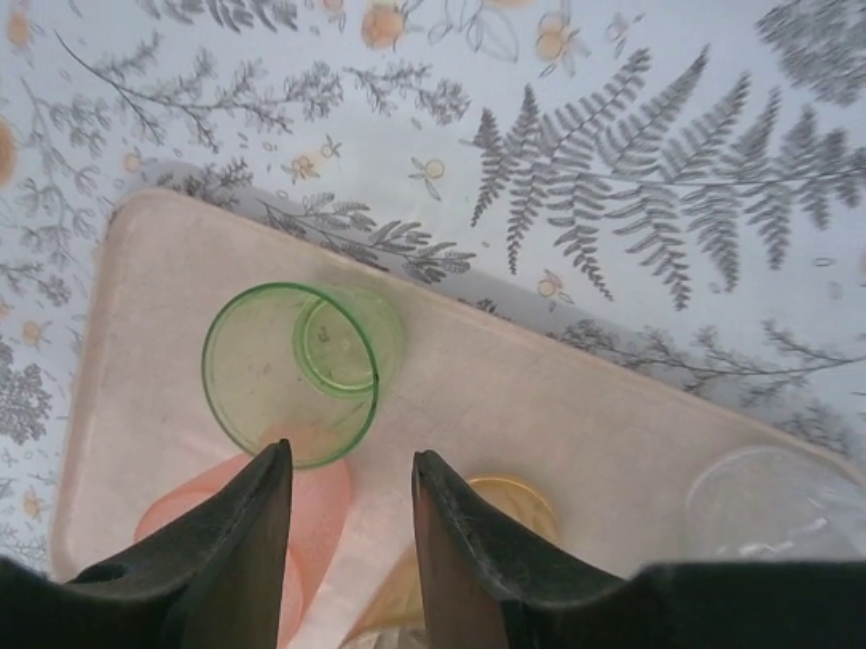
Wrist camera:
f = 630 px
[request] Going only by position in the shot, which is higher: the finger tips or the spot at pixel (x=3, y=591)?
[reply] the finger tips
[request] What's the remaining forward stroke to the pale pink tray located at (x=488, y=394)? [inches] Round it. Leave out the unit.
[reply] 4
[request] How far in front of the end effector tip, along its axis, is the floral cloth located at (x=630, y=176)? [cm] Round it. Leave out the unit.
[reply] 15
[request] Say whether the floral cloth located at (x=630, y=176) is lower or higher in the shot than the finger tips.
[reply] higher
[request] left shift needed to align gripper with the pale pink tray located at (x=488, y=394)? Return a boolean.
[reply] false
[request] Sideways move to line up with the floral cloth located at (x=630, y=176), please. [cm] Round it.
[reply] 11 right
